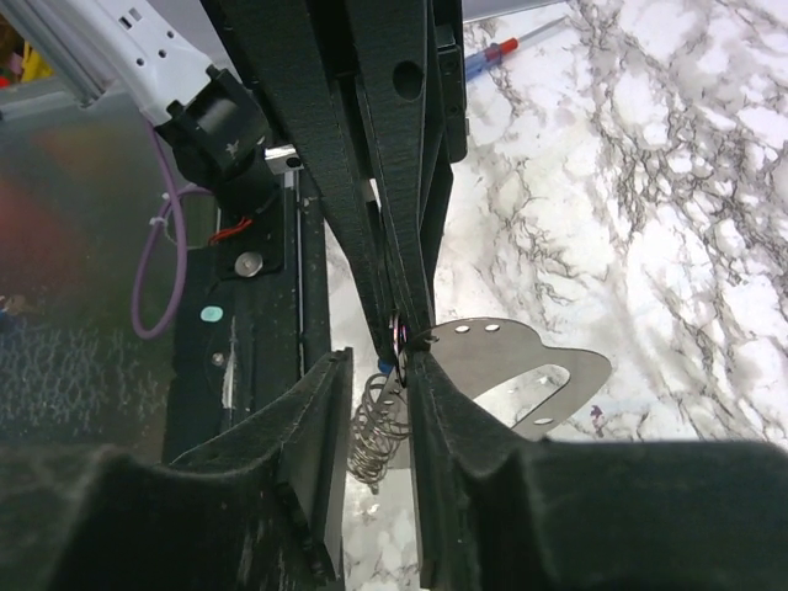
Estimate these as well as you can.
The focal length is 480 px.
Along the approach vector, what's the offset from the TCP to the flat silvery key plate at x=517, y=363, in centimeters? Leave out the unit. 1.8
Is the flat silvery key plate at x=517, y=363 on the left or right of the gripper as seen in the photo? right
